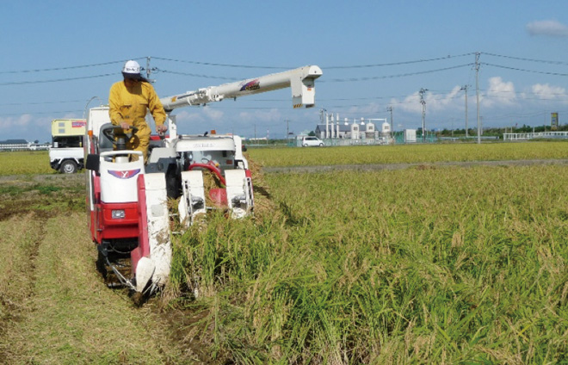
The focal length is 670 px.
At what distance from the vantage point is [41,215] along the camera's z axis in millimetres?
15445

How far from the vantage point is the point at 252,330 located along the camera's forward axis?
4.84 m

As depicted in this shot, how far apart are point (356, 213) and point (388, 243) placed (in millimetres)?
2832

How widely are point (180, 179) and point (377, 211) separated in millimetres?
2980

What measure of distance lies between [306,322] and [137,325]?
1718 mm

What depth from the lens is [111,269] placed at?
7.49m

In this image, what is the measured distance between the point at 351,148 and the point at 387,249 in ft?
200

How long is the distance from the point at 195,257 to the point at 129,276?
1.26 m

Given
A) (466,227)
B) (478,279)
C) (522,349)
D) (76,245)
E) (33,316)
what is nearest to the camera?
(522,349)

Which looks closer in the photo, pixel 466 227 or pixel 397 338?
pixel 397 338

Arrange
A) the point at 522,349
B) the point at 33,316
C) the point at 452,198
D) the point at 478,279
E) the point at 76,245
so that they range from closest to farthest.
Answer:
1. the point at 522,349
2. the point at 478,279
3. the point at 33,316
4. the point at 76,245
5. the point at 452,198

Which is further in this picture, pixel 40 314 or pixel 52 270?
pixel 52 270

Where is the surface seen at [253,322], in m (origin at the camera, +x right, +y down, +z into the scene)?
(-0.22, 1.00, 4.78)

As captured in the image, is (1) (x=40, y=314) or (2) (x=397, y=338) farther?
(1) (x=40, y=314)

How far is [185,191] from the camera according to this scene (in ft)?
21.6

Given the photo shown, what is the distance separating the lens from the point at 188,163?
740 centimetres

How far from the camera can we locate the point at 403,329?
445cm

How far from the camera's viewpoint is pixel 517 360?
11.6 ft

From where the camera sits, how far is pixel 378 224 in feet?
24.5

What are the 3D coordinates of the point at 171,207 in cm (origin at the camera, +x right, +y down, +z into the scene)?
(-112, 24, 665)

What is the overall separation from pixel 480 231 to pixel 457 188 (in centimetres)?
807

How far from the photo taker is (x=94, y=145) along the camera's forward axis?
8172 mm

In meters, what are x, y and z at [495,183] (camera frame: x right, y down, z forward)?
(4.82, 0.03, 15.23)
